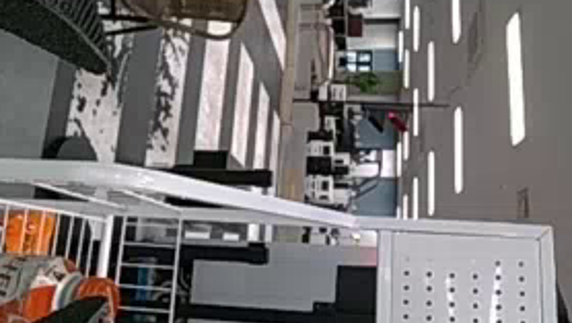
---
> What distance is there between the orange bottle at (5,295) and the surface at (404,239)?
0.39 m
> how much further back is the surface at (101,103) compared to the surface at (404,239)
1.63 m
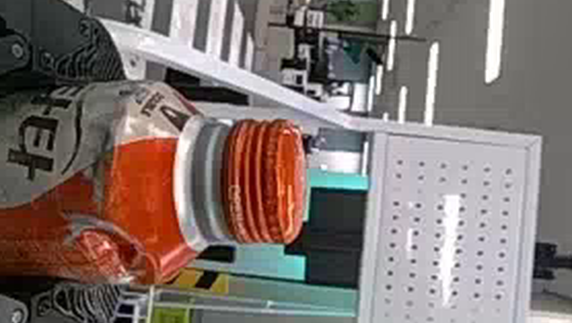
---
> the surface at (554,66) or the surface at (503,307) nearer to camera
The surface at (503,307)
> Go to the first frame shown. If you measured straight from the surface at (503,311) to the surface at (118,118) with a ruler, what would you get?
2.14 m
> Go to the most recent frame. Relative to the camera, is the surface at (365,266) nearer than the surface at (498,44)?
Yep
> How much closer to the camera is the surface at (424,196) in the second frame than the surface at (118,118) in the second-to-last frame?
1.78 m
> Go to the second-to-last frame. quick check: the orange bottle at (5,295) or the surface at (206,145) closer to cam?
The orange bottle at (5,295)
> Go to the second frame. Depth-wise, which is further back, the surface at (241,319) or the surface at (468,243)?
The surface at (241,319)
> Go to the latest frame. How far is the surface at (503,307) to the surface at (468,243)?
0.08 m
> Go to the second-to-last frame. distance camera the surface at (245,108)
4.75 m
